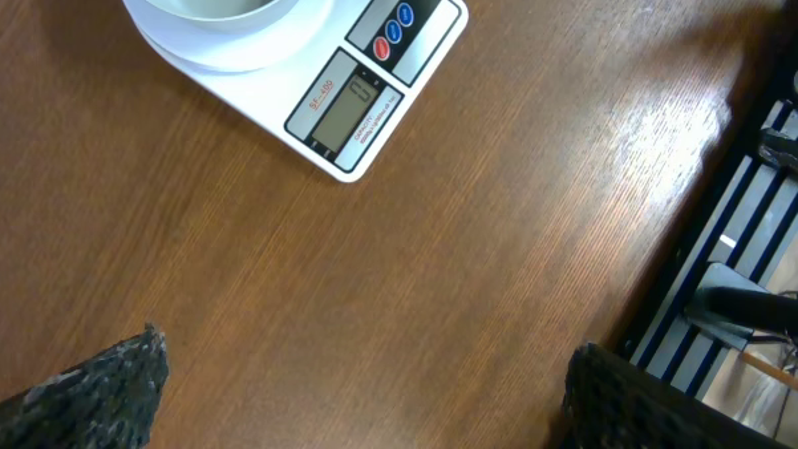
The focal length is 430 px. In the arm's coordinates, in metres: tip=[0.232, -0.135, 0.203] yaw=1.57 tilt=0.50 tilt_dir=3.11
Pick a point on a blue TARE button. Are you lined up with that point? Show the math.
Blue TARE button: pixel (404, 9)
Going straight down, the gripper lands at: (367, 269)
Error right in the picture ≈ 0.024 m
Error up in the picture ≈ 0.180 m
Picture right, in the arm's axes = (cos(yaw), sin(yaw)) = (cos(1.57), sin(1.57)) = (0.001, 1.000)
Picture up, in the arm's axes = (-sin(yaw), cos(yaw)) = (-1.000, 0.001)
Move = error right · picture right + error up · picture up = 0.024 · (0.001, 1.000) + 0.180 · (-1.000, 0.001) = (-0.180, 0.024) m
Target = tip + move = (0.232, -0.135) + (-0.180, 0.024) = (0.052, -0.111) m
Length of the move = √((-0.180)² + 0.024²) = 0.182 m
Lined up (within 0.02 m)? 0.182 ≥ 0.02, so no
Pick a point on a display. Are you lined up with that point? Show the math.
Display: pixel (356, 97)
Going straight down, the gripper lands at: (367, 269)
Error right in the picture ≈ -0.008 m
Error up in the picture ≈ 0.119 m
Picture right, in the arm's axes = (cos(yaw), sin(yaw)) = (cos(1.57), sin(1.57)) = (0.001, 1.000)
Picture up, in the arm's axes = (-sin(yaw), cos(yaw)) = (-1.000, 0.001)
Move = error right · picture right + error up · picture up = -0.008 · (0.001, 1.000) + 0.119 · (-1.000, 0.001) = (-0.119, -0.008) m
Target = tip + move = (0.232, -0.135) + (-0.119, -0.008) = (0.113, -0.143) m
Length of the move = √((-0.119)² + (-0.008)²) = 0.119 m
Lined up (within 0.02 m)? 0.119 ≥ 0.02, so no
